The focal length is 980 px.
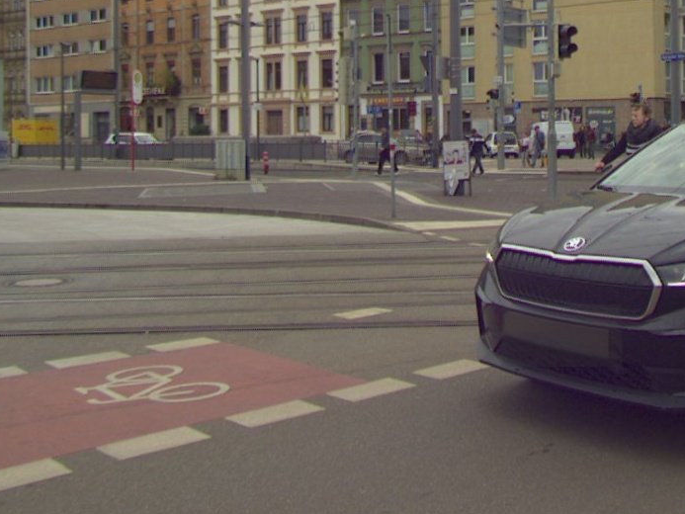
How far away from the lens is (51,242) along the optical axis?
13.3 metres

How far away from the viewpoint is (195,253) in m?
11.9

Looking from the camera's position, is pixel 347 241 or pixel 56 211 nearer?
pixel 347 241

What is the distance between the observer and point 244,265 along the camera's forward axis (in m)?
11.0

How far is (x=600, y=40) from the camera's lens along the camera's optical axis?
59.6 metres

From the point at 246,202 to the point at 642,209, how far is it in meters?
15.2

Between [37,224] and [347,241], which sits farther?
[37,224]

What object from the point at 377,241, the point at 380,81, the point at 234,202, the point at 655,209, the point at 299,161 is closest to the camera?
the point at 655,209

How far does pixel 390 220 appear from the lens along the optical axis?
48.7 ft

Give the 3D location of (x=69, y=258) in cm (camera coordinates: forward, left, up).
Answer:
(1172, 317, 1)

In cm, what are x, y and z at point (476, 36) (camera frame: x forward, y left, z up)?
(6510, -917, 1437)

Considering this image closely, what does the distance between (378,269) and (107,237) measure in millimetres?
4984

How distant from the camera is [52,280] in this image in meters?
10.1

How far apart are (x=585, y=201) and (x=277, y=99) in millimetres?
73037

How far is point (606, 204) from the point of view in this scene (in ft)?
17.1

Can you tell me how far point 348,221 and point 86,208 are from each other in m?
7.52

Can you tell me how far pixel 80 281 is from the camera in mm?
9965

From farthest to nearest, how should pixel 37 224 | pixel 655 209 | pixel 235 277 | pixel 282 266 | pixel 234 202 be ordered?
pixel 234 202
pixel 37 224
pixel 282 266
pixel 235 277
pixel 655 209

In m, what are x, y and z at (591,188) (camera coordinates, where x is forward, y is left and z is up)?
(5.55, -1.42, 0.38)

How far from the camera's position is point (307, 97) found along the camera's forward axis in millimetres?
75162

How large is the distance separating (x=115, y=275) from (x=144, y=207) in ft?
34.9

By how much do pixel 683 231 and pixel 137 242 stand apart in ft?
31.1

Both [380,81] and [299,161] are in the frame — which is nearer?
[299,161]
